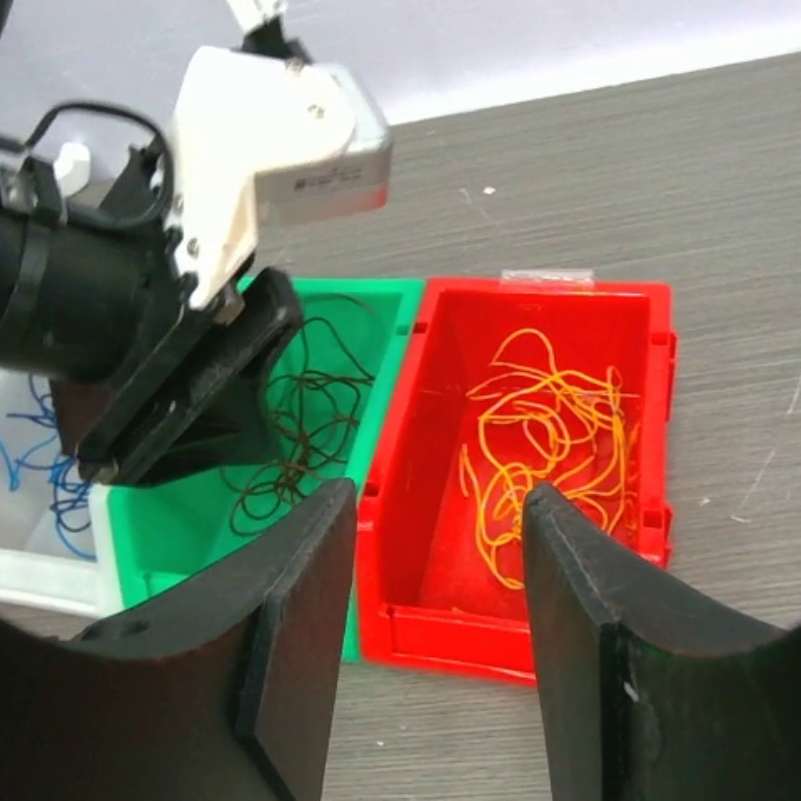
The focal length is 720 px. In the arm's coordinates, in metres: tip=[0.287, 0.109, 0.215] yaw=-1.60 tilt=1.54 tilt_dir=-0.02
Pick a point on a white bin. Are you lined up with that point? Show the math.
White bin: at (2, 559)
Where the gripper would land, going straight down: (544, 739)
Error right in the image ≈ -0.262 m
Error up in the image ≈ 0.087 m
Image right, in the arm's axes = (cos(yaw), sin(yaw)) = (cos(-1.60), sin(-1.60)) = (-0.029, -1.000)
Image up, in the arm's axes = (-sin(yaw), cos(yaw)) = (1.000, -0.029)
Move = error right × image right + error up × image up = -0.262 × (-0.029, -1.000) + 0.087 × (1.000, -0.029) = (0.095, 0.259) m
New position = tip + move = (0.287, 0.109) + (0.095, 0.259) = (0.382, 0.368) m
Distance to move = √(0.095² + 0.259²) = 0.276 m
Lined up (within 0.02 m)? 0.276 ≥ 0.02, so no
